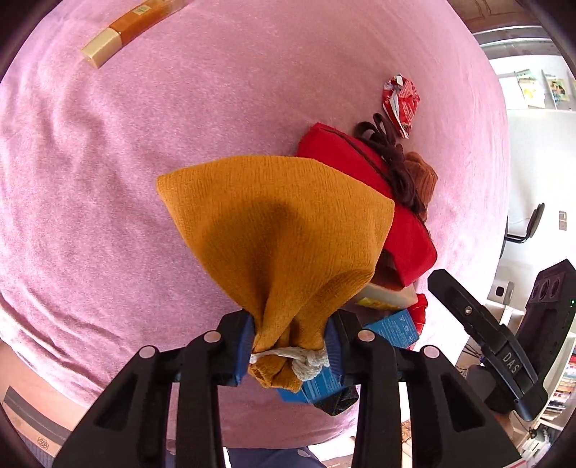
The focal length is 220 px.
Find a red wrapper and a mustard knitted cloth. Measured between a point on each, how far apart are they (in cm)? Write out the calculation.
Red wrapper: pixel (400, 99), depth ≈ 19.2 cm
Mustard knitted cloth: pixel (288, 234), depth ≈ 7.5 cm
Difference in the image plane ≈ 20.6 cm
Depth difference = 19.2 - 7.5 = 11.7 cm
Total distance = √(difference in the image plane² + depth difference²) = √(20.6² + 11.7²) = 23.7 cm
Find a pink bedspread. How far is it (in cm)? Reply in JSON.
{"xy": [100, 277], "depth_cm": 12.5}
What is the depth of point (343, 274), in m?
0.077
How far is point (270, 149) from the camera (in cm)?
17.0
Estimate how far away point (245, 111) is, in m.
0.156
